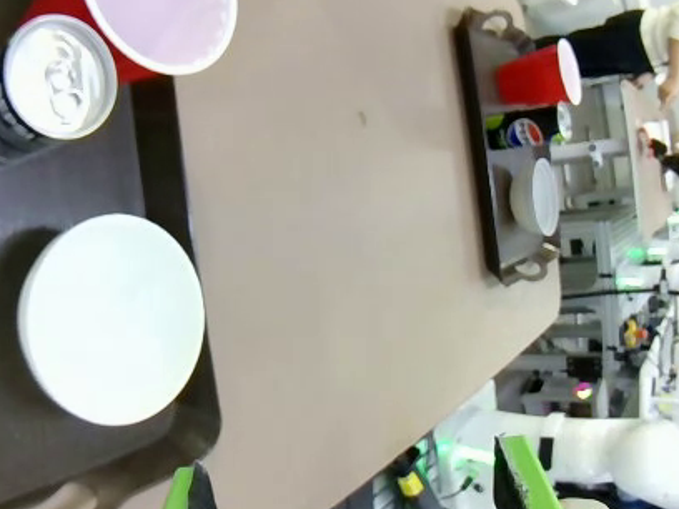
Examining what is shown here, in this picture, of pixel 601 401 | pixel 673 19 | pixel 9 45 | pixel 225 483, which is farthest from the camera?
pixel 601 401

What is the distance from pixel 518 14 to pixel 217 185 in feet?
2.658

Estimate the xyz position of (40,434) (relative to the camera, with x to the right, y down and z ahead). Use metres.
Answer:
(-0.185, 0.114, 0.333)

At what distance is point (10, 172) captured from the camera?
0.321 meters

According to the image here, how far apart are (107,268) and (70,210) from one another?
0.219 ft

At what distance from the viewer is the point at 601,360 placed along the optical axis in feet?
7.971

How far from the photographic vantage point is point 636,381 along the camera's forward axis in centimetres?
216.2

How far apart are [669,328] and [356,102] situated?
223.3cm

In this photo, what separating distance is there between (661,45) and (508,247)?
1.606m

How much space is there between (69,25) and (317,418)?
0.413m

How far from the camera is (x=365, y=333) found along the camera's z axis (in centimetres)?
60.9

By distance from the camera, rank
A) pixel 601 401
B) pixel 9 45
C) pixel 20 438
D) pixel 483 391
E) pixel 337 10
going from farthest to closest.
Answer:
pixel 601 401 → pixel 483 391 → pixel 337 10 → pixel 20 438 → pixel 9 45

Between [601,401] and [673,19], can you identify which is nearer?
[673,19]

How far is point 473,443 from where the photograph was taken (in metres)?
1.044

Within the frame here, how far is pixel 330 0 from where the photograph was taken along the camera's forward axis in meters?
0.581

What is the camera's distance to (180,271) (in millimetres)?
357

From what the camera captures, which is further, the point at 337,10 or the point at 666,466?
the point at 666,466

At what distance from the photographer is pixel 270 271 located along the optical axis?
0.510m

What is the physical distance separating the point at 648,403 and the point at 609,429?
1.406 metres

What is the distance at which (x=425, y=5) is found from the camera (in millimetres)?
740

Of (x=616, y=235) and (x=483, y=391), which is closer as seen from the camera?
(x=483, y=391)

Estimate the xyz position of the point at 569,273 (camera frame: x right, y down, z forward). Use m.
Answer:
(0.987, 0.084, 2.459)

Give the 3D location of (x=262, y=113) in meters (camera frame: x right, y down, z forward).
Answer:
(-0.066, -0.120, 0.504)
